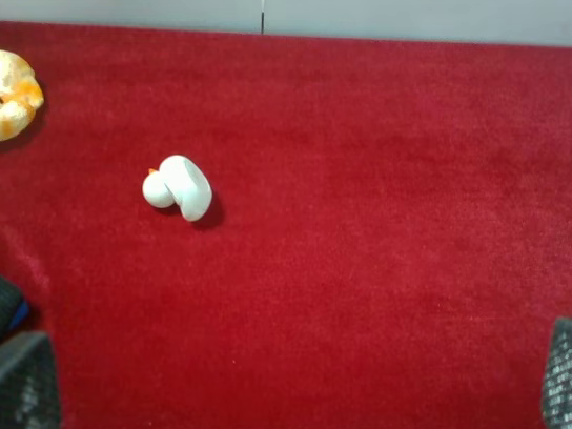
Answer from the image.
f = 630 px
| distant one of pixel column 381, row 86, pixel column 165, row 183 | Pixel column 381, row 86. |
| pixel column 317, row 196 range from camera | 52 centimetres. |
| pixel column 456, row 142 camera depth | 57 centimetres. |
| estimated depth of pixel column 288, row 93 | 60 centimetres. |
